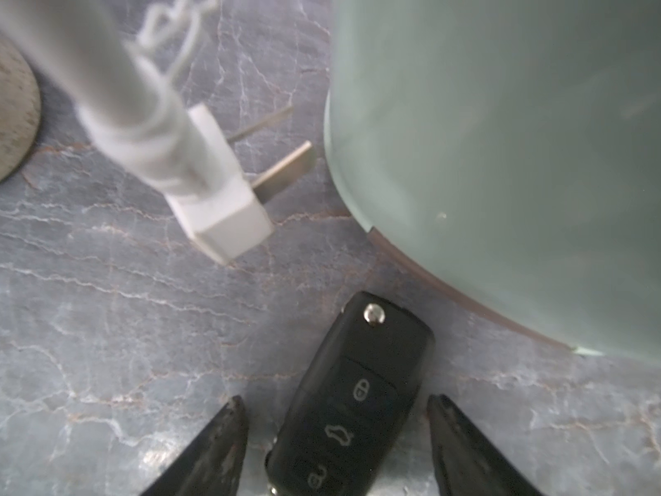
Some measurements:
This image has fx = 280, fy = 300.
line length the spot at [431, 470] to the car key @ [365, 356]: 2 inches
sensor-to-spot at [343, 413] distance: 3 inches
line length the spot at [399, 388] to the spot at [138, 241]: 4 inches
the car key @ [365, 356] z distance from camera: 3 inches
